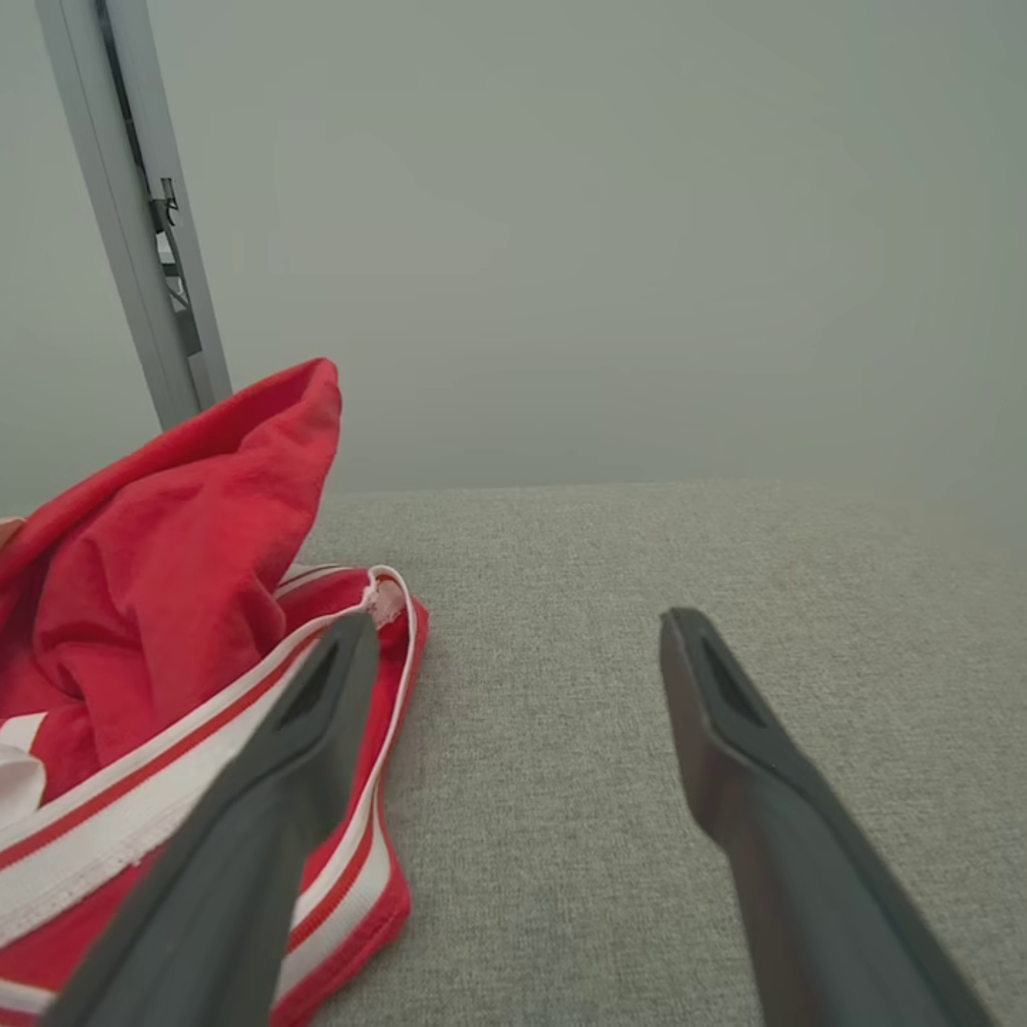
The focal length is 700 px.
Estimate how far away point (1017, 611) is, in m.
0.292
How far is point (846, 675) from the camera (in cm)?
25.6
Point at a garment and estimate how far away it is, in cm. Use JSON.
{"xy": [137, 612], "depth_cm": 20.0}
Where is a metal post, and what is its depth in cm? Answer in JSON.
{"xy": [131, 200], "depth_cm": 54.4}
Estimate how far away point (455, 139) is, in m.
0.527
